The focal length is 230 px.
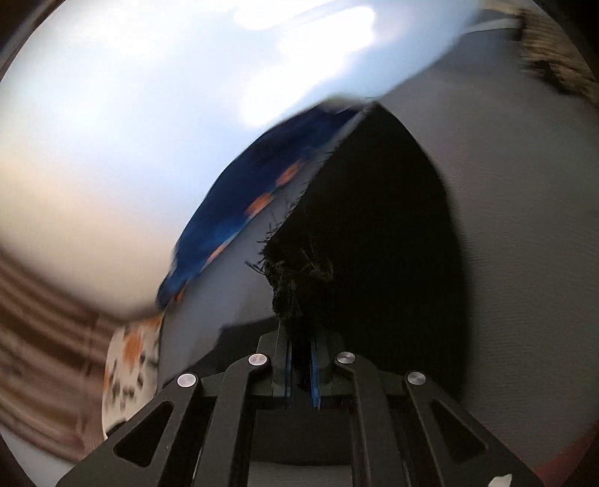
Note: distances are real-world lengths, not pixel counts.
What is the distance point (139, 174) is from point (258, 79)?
39.2 cm

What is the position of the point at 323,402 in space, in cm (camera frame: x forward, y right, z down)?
(6.5, 0.9, 5.1)

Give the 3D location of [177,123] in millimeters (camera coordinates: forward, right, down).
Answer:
(422, -284, -304)

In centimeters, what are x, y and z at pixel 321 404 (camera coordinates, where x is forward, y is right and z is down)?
(6.5, 0.8, 5.1)

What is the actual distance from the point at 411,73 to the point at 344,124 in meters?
0.240

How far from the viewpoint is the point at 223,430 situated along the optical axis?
0.046 meters

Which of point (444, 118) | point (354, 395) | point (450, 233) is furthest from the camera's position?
point (444, 118)

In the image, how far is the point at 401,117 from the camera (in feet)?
1.042

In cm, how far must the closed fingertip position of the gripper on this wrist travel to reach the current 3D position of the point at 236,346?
28.6

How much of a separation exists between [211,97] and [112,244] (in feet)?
2.029

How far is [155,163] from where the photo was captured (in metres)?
0.479

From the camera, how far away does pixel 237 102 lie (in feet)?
1.377

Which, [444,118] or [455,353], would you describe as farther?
[444,118]

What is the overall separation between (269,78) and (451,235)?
461 millimetres

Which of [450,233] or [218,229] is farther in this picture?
[218,229]

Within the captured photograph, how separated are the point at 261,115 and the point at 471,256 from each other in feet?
1.594

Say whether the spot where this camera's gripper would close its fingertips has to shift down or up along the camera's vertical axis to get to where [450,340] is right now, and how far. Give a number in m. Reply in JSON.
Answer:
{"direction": "down", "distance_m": 0.037}

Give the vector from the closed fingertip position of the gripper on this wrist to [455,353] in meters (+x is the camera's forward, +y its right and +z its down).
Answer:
(0.015, 0.130, 0.047)

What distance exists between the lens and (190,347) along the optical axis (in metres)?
0.522

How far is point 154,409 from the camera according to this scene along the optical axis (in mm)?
48

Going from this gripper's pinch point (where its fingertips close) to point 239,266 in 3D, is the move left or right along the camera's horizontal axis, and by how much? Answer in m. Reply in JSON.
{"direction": "left", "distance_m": 0.130}

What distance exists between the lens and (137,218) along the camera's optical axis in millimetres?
585

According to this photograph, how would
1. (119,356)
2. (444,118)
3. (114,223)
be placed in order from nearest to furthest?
1. (444,118)
2. (114,223)
3. (119,356)

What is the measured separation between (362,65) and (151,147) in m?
0.539

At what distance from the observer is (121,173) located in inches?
18.30

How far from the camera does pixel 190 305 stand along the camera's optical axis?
632 millimetres

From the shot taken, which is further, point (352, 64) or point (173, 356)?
point (173, 356)
